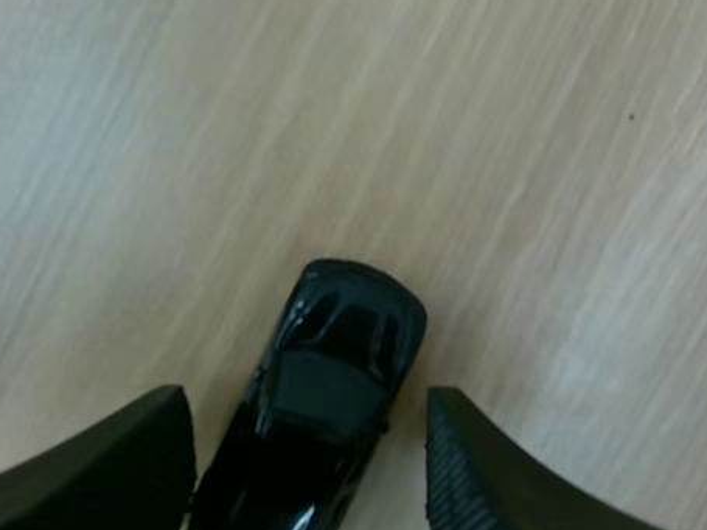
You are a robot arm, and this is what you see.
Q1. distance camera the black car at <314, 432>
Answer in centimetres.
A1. The camera is 11.3 centimetres from the black car at <314, 432>.

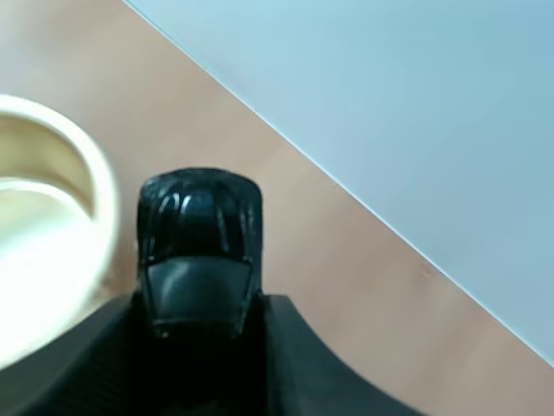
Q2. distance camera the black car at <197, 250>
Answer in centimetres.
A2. The camera is 10.5 centimetres from the black car at <197, 250>.

